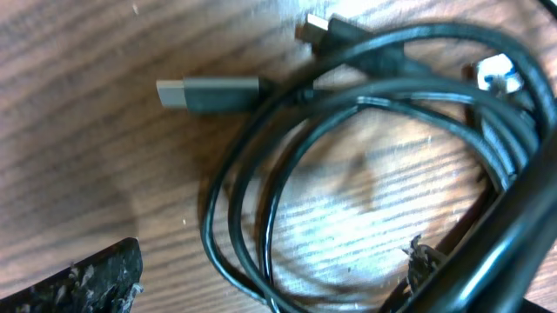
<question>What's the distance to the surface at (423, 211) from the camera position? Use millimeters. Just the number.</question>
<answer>115</answer>
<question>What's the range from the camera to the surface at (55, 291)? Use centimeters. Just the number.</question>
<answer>6.0</answer>
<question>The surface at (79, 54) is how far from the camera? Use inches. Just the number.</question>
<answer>3.2</answer>
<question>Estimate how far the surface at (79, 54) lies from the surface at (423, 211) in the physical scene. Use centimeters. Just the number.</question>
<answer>13.2</answer>
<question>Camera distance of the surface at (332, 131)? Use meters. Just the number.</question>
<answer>0.098</answer>
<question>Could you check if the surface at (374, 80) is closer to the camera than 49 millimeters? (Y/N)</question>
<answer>N.</answer>
